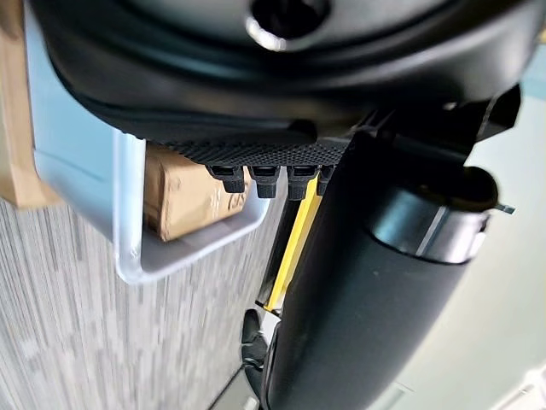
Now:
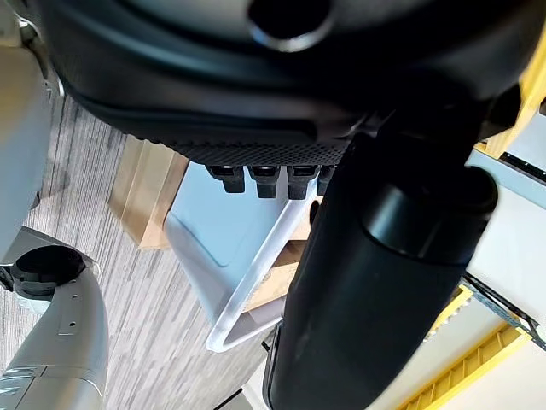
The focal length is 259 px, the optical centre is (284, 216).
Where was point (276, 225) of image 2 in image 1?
hidden
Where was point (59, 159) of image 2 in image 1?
out of view
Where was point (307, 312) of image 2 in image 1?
on the gripper
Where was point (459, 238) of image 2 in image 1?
on the gripper
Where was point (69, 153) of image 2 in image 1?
out of view
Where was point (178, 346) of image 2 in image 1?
[161, 327]
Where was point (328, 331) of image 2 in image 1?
on the gripper
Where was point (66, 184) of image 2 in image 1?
out of view
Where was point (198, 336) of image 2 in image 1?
[180, 312]
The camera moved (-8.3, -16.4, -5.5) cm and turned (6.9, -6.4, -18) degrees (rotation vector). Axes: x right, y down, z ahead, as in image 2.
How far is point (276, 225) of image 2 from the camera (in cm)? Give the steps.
Same point in image 1: hidden, so can't triangulate
Depth by eye ≈ 36.8 cm
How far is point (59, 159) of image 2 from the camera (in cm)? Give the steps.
Same point in image 1: out of view, so can't triangulate
Depth by eye ≈ 55.0 cm
